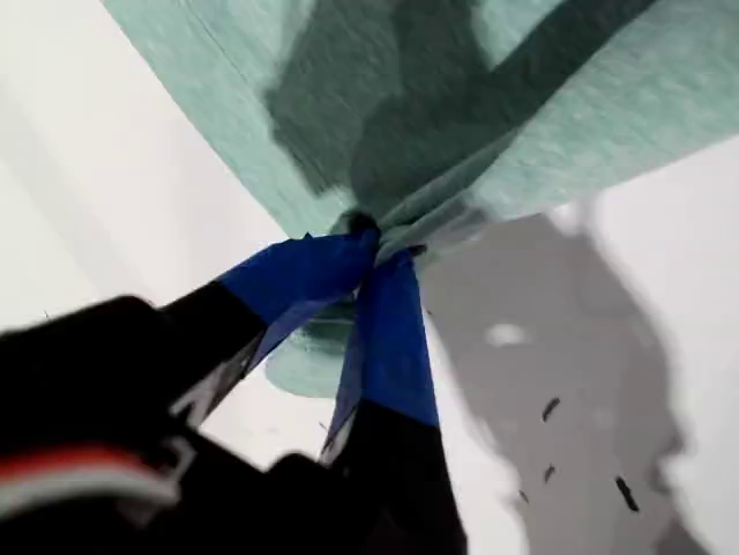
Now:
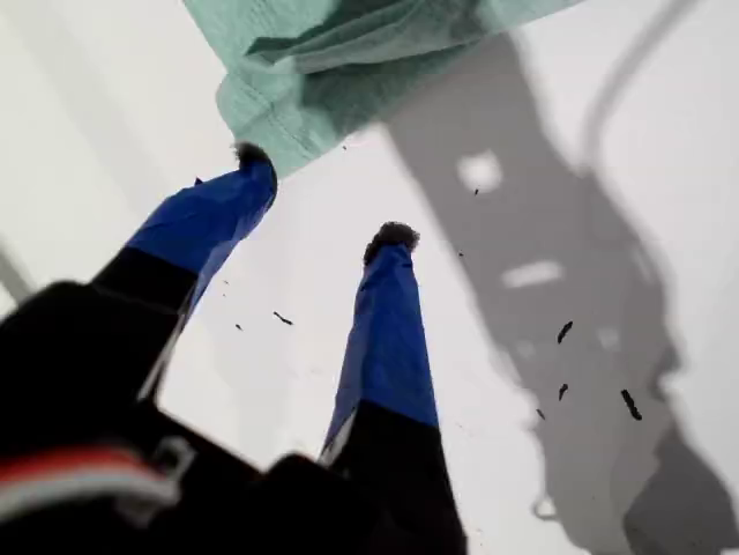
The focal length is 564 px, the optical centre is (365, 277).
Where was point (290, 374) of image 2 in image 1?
[246, 431]
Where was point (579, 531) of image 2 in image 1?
out of view
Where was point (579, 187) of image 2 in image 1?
[567, 248]
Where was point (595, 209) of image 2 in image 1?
[587, 273]
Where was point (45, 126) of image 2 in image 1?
out of view
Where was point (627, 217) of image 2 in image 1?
[625, 284]
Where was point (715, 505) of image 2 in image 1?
out of view
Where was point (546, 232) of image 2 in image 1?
[530, 296]
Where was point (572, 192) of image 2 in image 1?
[559, 252]
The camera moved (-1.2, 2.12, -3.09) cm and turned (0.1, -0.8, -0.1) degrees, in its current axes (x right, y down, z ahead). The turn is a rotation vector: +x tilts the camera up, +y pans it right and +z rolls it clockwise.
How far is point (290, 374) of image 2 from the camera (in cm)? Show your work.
Same point in image 1: (246, 431)
Lens distortion: small
With the camera's turn undone = (246, 431) rotated by (-0.1, 0.8, 0.1) degrees = (254, 431)
Shift in y = 431 - 374 = 57 px
Pixels from centre = 431 - 277 = 154 px
Depth = (focal length × move down - pixels from centre × move ahead) / shift = (564 × 2.12 - 154 × (-3.09)) / 57 = (1195.68 - (-475.86)) / 57 = 1671.54 / 57 = 29.3 cm
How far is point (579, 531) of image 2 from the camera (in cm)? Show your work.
Same point in image 1: out of view, so can't triangulate
Depth ≈ 26.9 cm
